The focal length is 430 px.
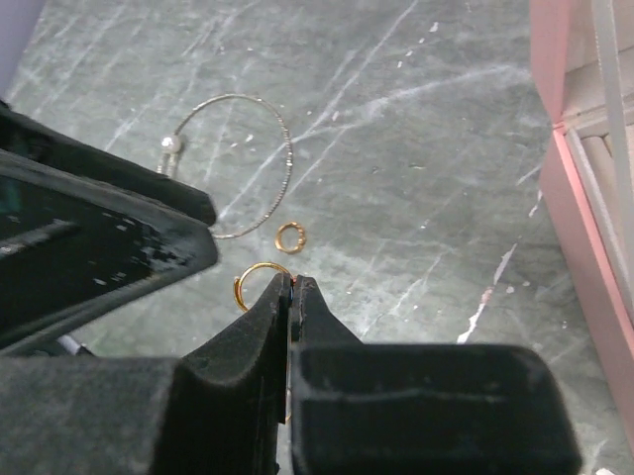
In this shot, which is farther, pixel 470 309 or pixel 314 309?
pixel 470 309

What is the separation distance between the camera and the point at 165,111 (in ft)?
1.149

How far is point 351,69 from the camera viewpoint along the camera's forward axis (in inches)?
11.40

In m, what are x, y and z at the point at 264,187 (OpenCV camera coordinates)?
(-0.037, -0.035, 0.303)

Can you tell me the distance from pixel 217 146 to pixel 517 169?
8.18 inches

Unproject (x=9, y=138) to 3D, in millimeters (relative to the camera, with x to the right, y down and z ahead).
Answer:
(-100, -33, 138)

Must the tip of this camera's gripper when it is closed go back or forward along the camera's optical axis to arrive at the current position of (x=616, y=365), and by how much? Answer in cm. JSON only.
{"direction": "forward", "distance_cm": 2.7}

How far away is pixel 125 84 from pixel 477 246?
32.3 centimetres

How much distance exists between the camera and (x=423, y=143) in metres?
0.263

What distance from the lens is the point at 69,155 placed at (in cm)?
14.4

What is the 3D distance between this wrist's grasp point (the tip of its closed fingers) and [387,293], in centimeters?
12.1

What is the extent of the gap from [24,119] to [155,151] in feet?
0.694

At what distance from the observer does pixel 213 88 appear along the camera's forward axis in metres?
0.334

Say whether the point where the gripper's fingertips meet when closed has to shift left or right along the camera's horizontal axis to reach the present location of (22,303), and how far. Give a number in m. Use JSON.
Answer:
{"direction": "left", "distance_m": 0.066}

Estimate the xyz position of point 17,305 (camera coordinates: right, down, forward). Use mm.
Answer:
(-74, 17, 105)

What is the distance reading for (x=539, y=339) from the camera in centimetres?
22.4

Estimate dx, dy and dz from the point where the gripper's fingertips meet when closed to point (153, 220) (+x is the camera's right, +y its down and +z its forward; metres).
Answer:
(-0.035, -0.022, -0.040)

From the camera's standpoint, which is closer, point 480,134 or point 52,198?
point 52,198

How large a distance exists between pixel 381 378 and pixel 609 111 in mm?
113

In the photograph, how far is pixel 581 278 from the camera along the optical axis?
0.644ft

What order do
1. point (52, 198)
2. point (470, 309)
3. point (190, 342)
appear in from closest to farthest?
point (52, 198) → point (470, 309) → point (190, 342)

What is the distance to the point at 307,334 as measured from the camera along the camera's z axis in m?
0.093

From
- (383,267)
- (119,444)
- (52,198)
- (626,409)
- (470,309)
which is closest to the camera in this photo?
(119,444)

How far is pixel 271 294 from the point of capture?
12.6 centimetres

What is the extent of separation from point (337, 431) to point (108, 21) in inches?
18.41

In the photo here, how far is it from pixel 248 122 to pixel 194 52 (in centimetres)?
8.7
